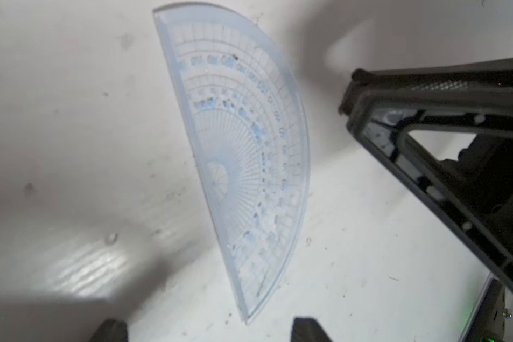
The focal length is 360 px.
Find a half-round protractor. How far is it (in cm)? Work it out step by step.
Position in the image: (236, 88)
Edges: (212, 5), (286, 264)
Apparent size = √((286 - 212)² + (264 - 5)²) = 269 px
True size ≈ 9.9 cm
Distance from the camera = focal length × true size / apparent size = 360 × 9.9 / 269 = 13.2 cm
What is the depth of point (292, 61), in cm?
14.2
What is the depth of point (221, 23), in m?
0.116
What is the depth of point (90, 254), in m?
0.092
